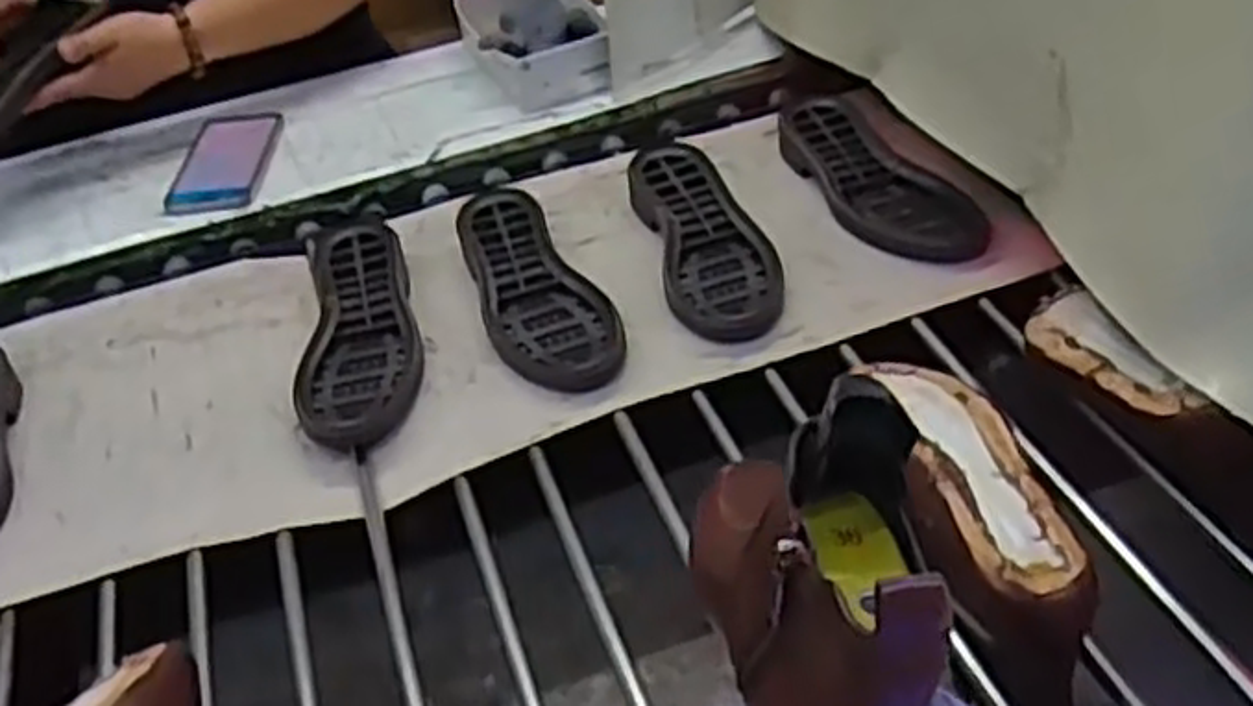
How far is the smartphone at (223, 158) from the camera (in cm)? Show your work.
Edge pixels: (164, 214), (281, 114)
Real span parallel to the image plane ≈ 14.4 cm
Span in pixels = sqrt((281 - 164)^2 + (214 - 114)^2) = 154 px
Focal length ≈ 1220 px
Depth = focal length * real span / span in pixels = 1220 * 14.4 / 154 = 114.1 cm
